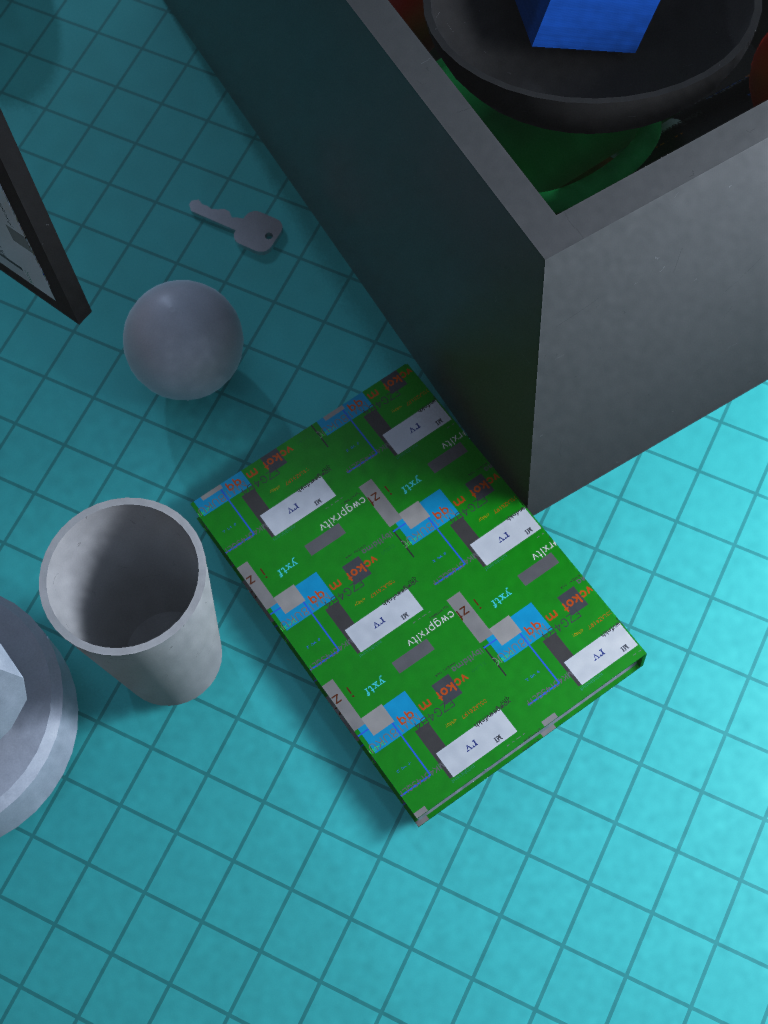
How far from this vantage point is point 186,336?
69.5 centimetres

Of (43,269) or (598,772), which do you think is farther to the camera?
(598,772)

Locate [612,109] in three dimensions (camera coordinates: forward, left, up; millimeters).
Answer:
(569, -85, 150)

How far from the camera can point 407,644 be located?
2.191 ft

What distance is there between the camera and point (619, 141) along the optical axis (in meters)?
0.680

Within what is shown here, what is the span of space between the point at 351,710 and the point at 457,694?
0.152 ft

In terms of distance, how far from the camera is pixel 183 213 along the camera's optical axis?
2.580ft

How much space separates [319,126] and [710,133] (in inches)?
8.49

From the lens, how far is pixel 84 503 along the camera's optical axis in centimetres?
72.4

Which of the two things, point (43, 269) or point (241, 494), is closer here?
point (43, 269)

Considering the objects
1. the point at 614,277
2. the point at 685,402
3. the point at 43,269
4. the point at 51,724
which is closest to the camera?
the point at 614,277

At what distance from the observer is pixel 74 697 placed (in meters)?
0.677

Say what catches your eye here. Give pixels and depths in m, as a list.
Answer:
- ball (183, 340): 0.696 m
- cup (135, 598): 0.675 m

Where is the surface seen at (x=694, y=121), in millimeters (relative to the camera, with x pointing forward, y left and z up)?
(706, -144, 181)

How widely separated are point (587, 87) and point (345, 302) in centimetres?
18.3

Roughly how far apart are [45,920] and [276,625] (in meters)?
0.161

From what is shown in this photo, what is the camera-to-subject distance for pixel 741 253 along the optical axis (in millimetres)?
589

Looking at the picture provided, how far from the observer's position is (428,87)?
537 mm
